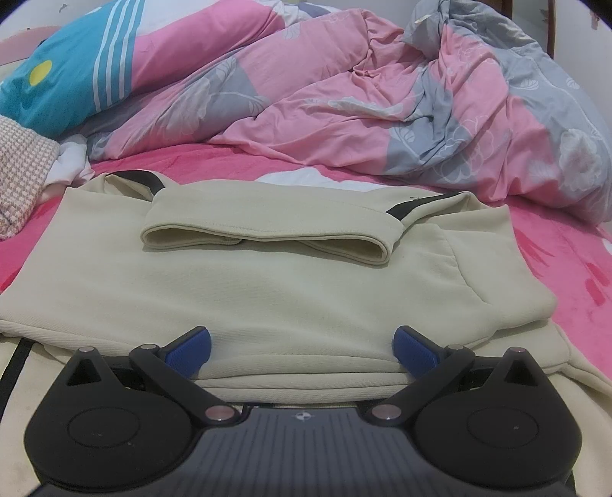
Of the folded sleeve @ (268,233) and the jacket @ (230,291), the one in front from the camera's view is the jacket.
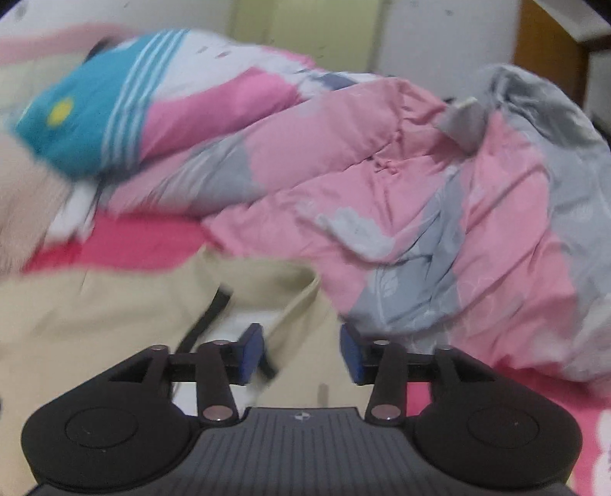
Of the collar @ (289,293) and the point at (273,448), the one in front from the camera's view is the point at (273,448).
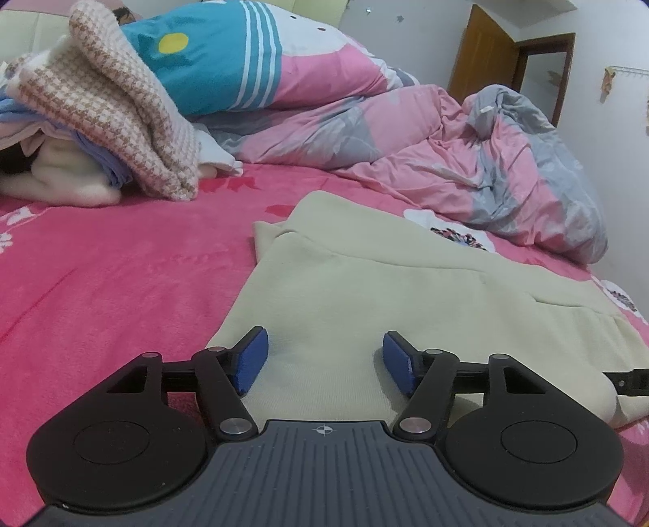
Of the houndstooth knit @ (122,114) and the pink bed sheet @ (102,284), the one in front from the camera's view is the pink bed sheet.
